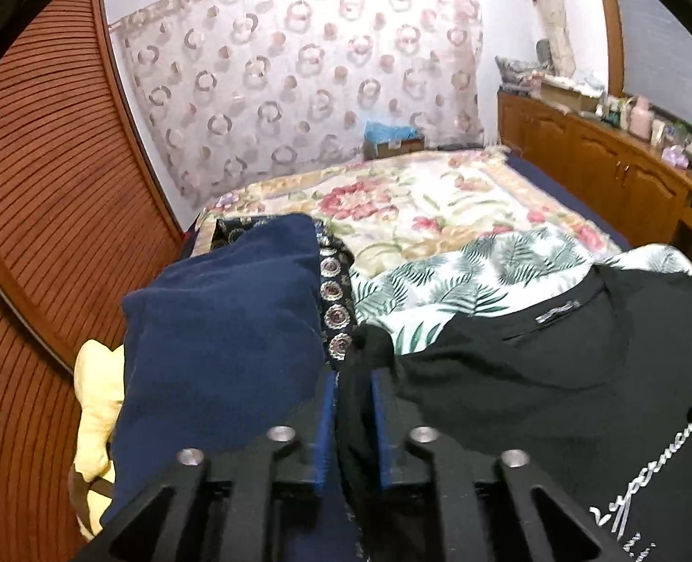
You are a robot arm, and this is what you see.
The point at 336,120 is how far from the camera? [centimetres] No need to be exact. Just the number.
176
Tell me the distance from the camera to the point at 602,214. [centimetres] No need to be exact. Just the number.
118
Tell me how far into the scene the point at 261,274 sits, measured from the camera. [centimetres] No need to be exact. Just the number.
17
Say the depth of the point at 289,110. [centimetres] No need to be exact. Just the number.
166
